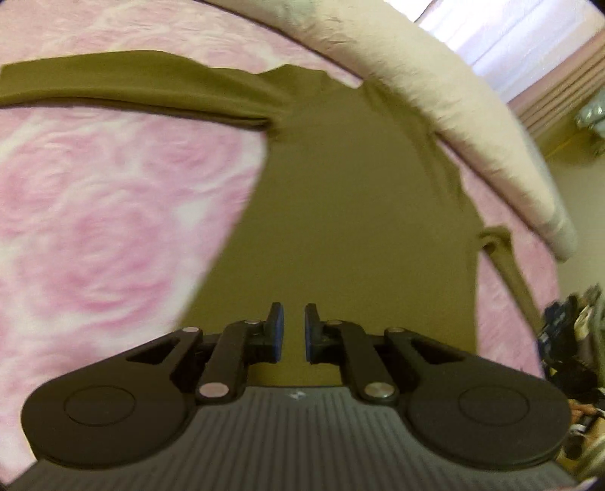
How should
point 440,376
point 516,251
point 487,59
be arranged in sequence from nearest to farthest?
1. point 440,376
2. point 516,251
3. point 487,59

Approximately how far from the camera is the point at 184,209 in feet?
0.75

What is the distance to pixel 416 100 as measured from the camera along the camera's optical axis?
491 millimetres

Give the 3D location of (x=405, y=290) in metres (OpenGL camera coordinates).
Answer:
(0.124, -0.054, -0.299)

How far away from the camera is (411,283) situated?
1.011ft

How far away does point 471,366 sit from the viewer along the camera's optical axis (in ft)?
0.20

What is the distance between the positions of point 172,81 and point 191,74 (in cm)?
2.4

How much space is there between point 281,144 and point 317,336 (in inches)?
9.76

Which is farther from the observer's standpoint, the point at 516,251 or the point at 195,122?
the point at 516,251

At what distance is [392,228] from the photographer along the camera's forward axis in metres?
0.33

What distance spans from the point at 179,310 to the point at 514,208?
2.931 feet

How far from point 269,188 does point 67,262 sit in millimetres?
195

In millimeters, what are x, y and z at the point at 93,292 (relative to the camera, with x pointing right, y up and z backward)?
(-149, -37, -167)

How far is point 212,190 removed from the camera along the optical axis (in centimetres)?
25.0

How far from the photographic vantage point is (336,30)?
0.42m

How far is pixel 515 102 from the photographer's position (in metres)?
1.31

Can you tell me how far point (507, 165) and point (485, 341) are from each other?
47.9 cm

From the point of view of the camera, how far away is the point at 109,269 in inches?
7.05

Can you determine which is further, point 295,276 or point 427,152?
point 427,152

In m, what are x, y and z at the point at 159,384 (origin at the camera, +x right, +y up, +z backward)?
(-0.034, -0.036, -0.059)

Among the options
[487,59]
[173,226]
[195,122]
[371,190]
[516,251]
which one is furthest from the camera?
[487,59]

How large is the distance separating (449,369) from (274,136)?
0.29 meters

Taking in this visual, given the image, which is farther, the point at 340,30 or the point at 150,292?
the point at 340,30
